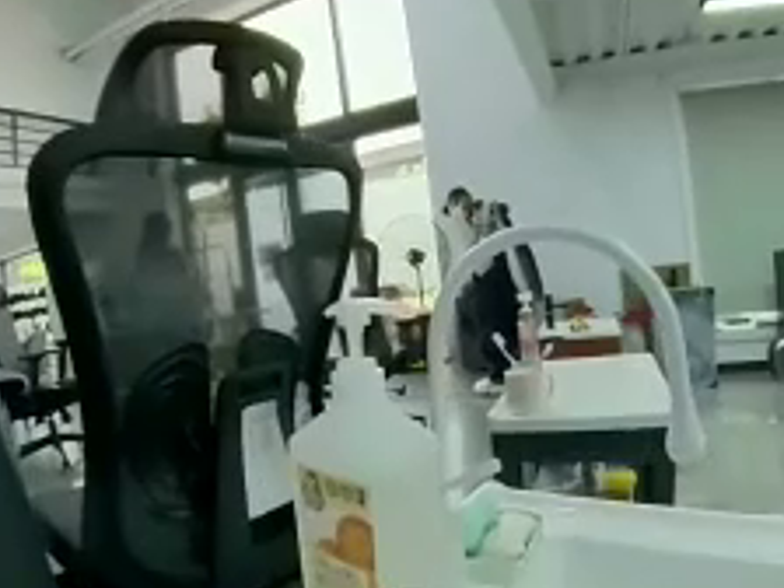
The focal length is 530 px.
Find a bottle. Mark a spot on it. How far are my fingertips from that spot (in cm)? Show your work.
Where the fingertips would meet: pixel (386, 585), depth: about 11.0 cm
Bottle: pixel (376, 530), depth: about 32.3 cm
Ahead = object depth - fingertip depth = 32.3 - 11.0 = 21.3 cm
Right of the fingertips: about 0.8 cm
Down from the fingertips: about 6.5 cm
Straight-line distance = sqrt(ahead^2 + right^2 + down^2) = sqrt(21.3^2 + 0.8^2 + 6.5^2) = 22.3 cm
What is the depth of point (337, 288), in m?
0.895
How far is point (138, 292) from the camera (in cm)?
63.5
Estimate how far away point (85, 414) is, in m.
0.650
